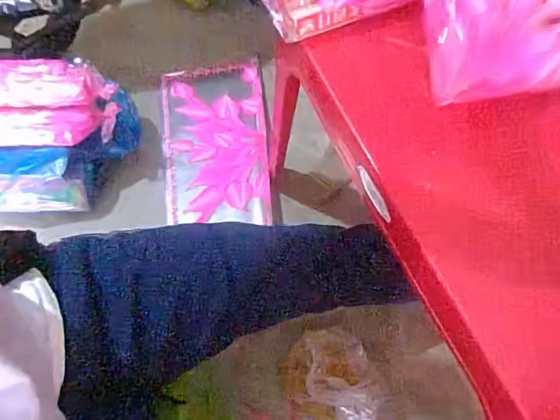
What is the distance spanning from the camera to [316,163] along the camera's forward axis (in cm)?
104.3

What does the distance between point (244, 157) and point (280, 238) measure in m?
0.437

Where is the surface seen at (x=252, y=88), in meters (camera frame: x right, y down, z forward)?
(-0.069, -0.308, 1.183)

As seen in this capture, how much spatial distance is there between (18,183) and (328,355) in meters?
0.731

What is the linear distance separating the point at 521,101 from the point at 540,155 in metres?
0.079

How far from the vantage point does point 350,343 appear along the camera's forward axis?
834mm

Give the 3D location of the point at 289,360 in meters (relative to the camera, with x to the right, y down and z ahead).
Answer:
(0.016, 0.265, 0.814)

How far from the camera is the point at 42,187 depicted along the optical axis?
0.988 metres

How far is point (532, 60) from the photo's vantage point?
50.4 centimetres

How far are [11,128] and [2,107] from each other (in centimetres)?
4.4

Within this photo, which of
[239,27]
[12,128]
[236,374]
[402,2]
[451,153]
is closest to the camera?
[402,2]

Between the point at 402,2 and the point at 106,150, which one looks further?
the point at 106,150

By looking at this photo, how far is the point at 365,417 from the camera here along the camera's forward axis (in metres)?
0.796

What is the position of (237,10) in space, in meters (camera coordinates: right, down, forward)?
(-0.123, -0.574, 1.346)

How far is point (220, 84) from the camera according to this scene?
1194 mm

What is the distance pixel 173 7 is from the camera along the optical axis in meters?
1.351

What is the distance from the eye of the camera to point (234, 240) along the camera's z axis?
69.3 cm

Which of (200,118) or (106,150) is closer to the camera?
(106,150)

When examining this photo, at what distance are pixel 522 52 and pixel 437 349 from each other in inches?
21.03

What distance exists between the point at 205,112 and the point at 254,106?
0.123 meters

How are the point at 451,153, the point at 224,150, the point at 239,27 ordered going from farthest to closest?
the point at 239,27 > the point at 224,150 > the point at 451,153

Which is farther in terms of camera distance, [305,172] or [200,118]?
[200,118]

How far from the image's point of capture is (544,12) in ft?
1.666
